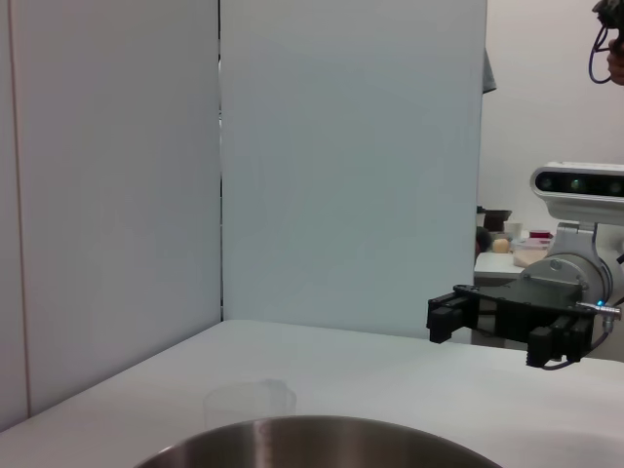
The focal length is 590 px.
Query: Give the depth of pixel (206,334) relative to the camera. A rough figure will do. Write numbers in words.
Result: nine hundred three millimetres
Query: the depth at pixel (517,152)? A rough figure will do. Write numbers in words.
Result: two thousand six hundred eighty-two millimetres
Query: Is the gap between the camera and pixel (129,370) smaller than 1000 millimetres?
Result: yes
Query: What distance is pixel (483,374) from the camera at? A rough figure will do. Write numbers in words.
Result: seven hundred twenty-nine millimetres
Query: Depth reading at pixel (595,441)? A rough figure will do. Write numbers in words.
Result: five hundred fifty-three millimetres
